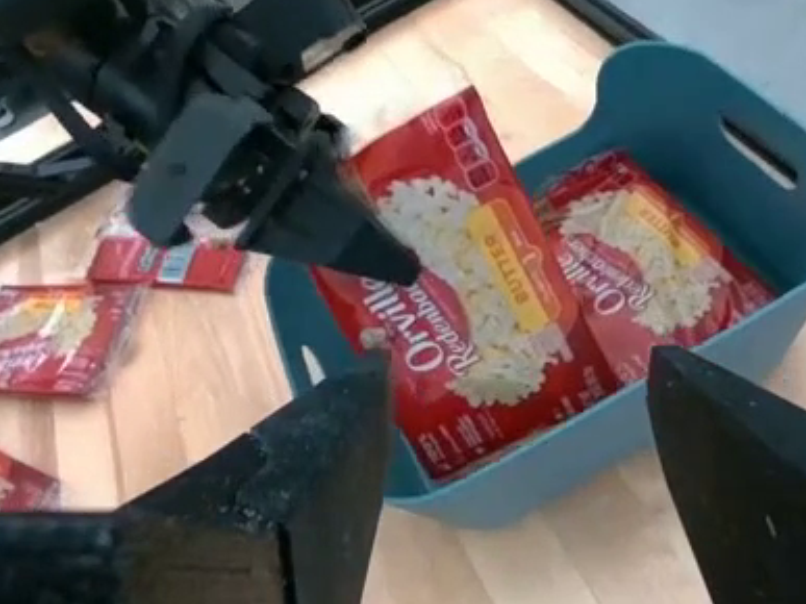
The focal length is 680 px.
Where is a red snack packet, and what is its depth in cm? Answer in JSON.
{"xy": [498, 371], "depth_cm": 32.5}
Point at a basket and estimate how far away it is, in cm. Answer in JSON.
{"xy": [767, 184], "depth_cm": 36.4}
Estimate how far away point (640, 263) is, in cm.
39.2
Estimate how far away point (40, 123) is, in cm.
76.1
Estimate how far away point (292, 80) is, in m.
0.304
